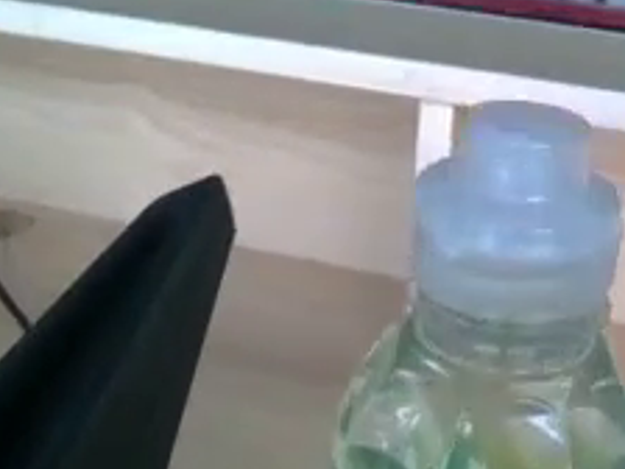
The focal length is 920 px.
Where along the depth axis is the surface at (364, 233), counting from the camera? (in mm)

Close to 540 millimetres.

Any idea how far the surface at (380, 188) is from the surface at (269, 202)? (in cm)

I get 7.6 centimetres.

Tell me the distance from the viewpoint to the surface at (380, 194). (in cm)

Roughly 52.4 centimetres.

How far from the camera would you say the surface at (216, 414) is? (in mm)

The surface at (216, 414) sits about 434 millimetres away.

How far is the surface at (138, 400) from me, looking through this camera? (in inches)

Roughly 3.8 inches from the viewpoint.

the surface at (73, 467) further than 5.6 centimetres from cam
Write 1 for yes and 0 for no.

1

